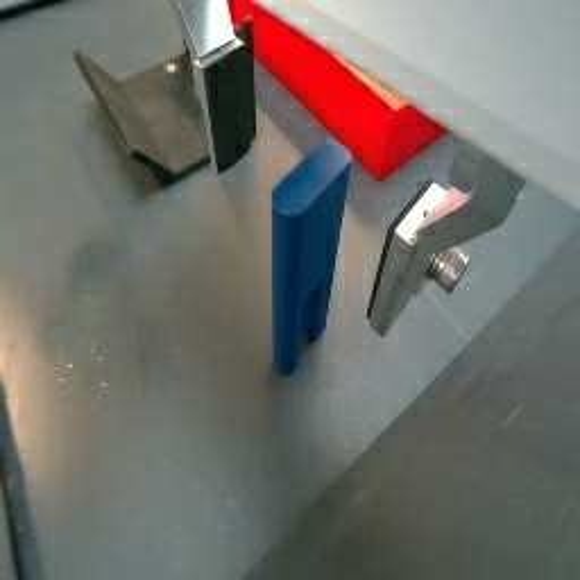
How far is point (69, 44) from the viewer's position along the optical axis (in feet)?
1.216

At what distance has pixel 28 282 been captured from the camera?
0.237 m

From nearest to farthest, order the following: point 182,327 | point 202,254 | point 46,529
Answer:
1. point 46,529
2. point 182,327
3. point 202,254

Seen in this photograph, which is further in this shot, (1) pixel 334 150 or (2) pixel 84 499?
(2) pixel 84 499

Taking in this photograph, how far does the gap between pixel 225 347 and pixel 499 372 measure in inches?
6.00

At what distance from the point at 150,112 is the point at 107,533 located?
252mm

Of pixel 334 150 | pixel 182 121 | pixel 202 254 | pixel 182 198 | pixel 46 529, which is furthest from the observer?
pixel 182 121

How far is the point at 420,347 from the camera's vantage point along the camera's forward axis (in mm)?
221

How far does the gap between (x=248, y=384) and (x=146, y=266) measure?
99 millimetres

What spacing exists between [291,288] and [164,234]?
0.138 meters

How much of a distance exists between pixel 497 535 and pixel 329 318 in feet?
0.422

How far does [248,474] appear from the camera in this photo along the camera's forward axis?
186mm

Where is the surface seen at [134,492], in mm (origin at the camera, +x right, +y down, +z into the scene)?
(-77, 79, 181)

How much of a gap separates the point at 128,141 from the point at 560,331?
0.911 feet

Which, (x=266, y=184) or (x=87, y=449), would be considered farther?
(x=266, y=184)

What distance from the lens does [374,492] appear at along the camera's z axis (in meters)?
0.161

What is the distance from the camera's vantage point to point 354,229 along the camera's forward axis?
0.263m

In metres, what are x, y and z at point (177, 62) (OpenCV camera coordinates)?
(-0.104, -0.168, 0.345)

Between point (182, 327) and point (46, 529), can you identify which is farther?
point (182, 327)

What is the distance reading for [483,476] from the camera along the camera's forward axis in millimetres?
138

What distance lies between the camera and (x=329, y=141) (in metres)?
0.149

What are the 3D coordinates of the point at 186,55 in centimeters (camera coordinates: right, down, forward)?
(-9.6, -17.6, 35.1)

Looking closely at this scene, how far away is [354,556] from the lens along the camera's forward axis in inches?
5.48
